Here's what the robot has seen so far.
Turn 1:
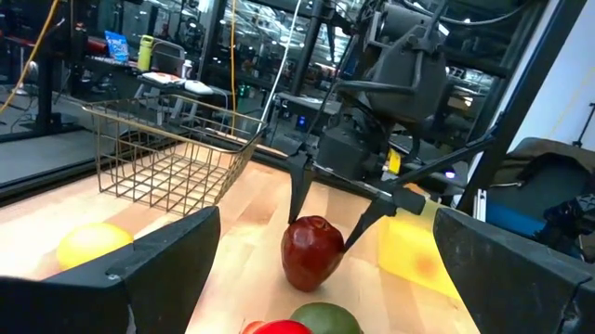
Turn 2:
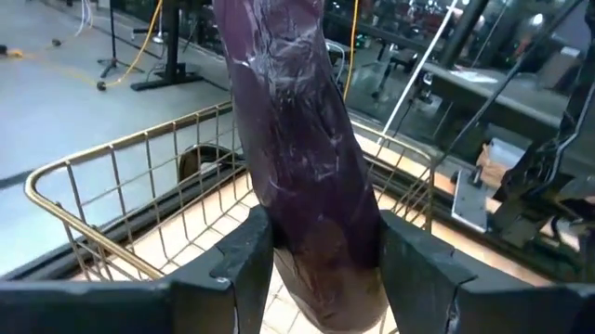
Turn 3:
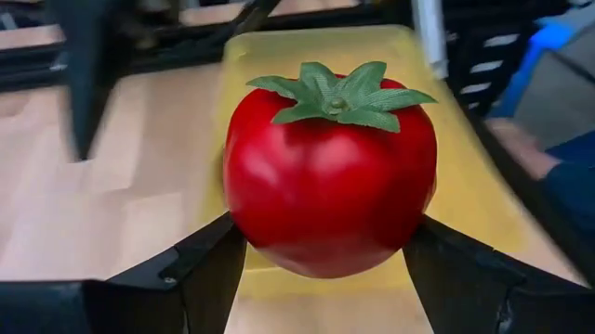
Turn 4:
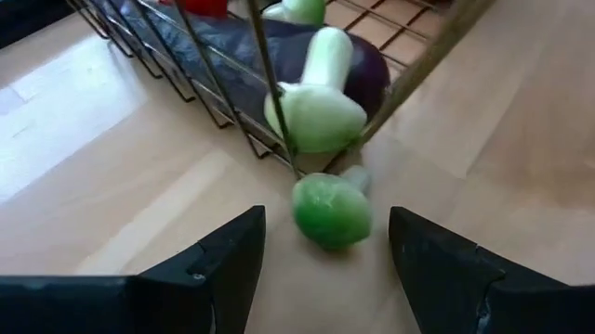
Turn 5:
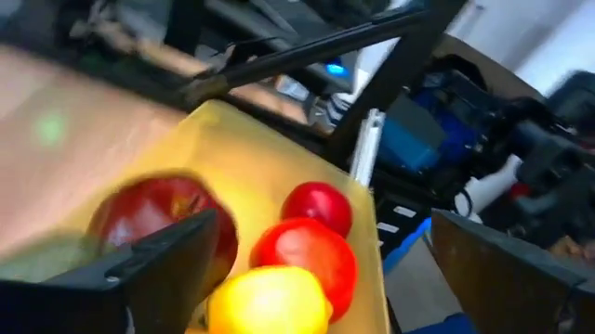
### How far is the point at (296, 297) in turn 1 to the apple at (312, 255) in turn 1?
55 mm.

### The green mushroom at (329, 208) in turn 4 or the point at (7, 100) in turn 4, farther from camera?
The point at (7, 100) in turn 4.

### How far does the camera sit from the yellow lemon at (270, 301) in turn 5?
149 mm.

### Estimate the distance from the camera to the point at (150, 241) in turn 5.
76 mm.

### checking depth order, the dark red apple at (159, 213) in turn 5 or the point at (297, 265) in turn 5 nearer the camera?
The dark red apple at (159, 213) in turn 5.

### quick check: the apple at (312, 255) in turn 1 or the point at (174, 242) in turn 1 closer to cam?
The point at (174, 242) in turn 1.

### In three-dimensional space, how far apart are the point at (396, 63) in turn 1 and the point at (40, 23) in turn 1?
2534 mm.

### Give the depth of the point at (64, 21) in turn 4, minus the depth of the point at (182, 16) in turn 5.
-439 mm.

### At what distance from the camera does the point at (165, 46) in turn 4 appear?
114 mm.

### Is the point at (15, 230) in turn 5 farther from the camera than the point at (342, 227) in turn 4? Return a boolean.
True

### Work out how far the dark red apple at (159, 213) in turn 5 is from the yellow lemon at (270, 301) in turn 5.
69 mm.

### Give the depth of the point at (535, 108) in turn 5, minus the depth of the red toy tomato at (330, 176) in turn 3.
358 mm.

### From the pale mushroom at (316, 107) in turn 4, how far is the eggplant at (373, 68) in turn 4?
26 mm.

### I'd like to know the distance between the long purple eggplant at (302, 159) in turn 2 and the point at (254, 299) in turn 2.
39 mm.

